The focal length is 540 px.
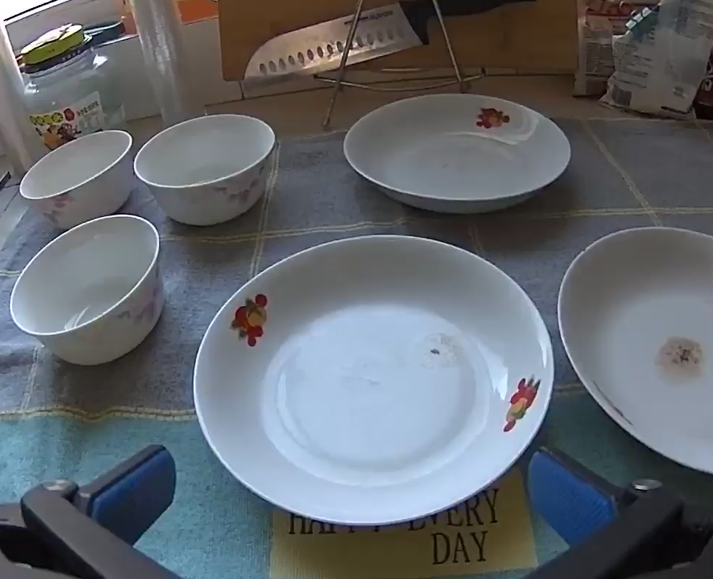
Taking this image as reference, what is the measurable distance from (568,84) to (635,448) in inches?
18.52

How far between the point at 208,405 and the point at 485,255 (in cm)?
20.5

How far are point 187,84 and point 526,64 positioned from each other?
13.35 inches

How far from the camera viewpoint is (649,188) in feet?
1.309

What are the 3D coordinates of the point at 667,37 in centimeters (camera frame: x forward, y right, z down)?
(44.4, 31.4, -26.2)

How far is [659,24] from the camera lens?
0.441m

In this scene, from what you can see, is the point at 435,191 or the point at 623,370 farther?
the point at 435,191

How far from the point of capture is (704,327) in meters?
0.282

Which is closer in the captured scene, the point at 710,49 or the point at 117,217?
the point at 117,217

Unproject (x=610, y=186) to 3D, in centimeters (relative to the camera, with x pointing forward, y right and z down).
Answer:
(40.4, 20.6, -8.7)

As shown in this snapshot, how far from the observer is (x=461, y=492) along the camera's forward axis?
0.206 m

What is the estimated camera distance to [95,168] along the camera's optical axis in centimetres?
46.7

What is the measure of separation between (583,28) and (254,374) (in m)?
0.491

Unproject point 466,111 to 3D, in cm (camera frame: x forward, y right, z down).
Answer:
(47.0, 9.9, -16.3)

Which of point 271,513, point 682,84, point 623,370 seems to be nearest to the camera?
point 271,513

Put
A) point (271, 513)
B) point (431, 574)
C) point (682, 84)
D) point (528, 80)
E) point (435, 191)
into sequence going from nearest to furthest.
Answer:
point (431, 574)
point (271, 513)
point (435, 191)
point (682, 84)
point (528, 80)

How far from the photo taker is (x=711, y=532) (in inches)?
2.95

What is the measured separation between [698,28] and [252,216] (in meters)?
0.474

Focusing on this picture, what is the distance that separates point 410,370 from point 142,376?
6.18 inches

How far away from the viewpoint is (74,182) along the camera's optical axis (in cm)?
46.2

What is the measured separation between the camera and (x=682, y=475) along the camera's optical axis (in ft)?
0.730

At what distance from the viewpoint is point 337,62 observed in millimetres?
488
